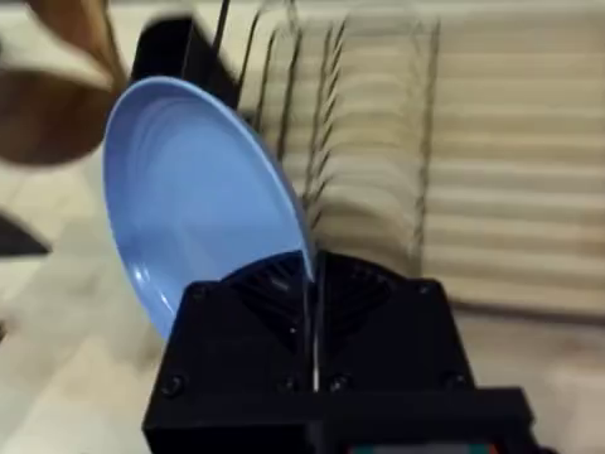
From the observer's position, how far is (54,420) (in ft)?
1.501

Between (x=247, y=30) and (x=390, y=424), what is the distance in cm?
51.6

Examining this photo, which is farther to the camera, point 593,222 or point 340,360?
point 593,222

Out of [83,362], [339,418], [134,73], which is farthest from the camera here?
[83,362]

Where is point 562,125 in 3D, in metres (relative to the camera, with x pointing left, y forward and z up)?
(-0.242, 0.424, 0.095)

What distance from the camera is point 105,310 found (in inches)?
18.84

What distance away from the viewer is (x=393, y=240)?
17.05 inches

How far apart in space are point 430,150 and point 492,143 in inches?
2.25

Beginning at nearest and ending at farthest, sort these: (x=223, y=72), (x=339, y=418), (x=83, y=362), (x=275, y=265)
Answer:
(x=339, y=418), (x=275, y=265), (x=223, y=72), (x=83, y=362)

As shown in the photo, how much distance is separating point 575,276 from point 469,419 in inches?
13.67

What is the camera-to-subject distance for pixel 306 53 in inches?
19.83

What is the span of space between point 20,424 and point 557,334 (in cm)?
51.1

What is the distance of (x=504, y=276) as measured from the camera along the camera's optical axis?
0.404m

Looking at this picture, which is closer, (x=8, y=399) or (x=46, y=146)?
(x=46, y=146)

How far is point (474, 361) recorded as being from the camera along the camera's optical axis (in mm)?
392

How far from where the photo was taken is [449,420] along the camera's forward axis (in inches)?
4.09

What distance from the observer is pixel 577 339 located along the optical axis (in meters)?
0.378

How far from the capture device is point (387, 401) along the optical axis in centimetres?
10.7

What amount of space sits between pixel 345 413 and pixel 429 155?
376 millimetres

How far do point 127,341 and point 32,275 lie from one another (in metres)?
0.145

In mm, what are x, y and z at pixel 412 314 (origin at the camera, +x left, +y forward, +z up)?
(-35, 145, -28)

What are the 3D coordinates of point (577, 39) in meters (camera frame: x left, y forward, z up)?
(-0.267, 0.440, 0.182)

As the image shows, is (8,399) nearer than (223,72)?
No
